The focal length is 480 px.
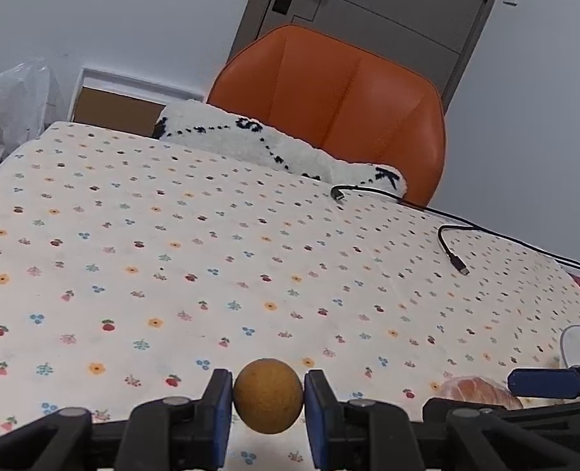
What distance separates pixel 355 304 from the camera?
331 mm

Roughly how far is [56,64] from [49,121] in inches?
10.42

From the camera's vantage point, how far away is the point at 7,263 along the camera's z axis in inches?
9.03

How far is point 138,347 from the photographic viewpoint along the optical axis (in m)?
0.220

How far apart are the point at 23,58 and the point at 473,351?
1655mm

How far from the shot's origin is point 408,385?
10.63 inches

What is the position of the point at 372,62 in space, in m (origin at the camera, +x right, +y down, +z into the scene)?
(0.173, -0.363, 0.940)

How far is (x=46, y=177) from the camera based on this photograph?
1.079 ft

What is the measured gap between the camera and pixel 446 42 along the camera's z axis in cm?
166.1

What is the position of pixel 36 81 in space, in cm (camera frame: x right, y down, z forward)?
(-76.2, -48.1, 124.8)

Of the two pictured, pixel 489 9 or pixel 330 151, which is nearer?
pixel 330 151

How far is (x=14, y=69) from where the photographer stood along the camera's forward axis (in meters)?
1.217

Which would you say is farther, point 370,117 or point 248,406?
point 370,117

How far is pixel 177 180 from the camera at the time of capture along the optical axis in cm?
40.7

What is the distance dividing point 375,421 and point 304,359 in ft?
0.549

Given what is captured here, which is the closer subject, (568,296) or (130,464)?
(130,464)

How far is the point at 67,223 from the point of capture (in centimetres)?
28.8

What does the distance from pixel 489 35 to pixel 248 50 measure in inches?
46.44

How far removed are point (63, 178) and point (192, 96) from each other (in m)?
1.320

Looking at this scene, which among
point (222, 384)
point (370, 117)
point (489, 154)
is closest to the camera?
point (222, 384)

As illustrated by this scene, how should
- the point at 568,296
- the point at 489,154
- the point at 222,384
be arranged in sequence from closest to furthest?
the point at 222,384 → the point at 568,296 → the point at 489,154

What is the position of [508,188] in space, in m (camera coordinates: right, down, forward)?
(0.692, -0.158, 1.394)

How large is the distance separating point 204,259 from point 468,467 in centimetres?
25.5
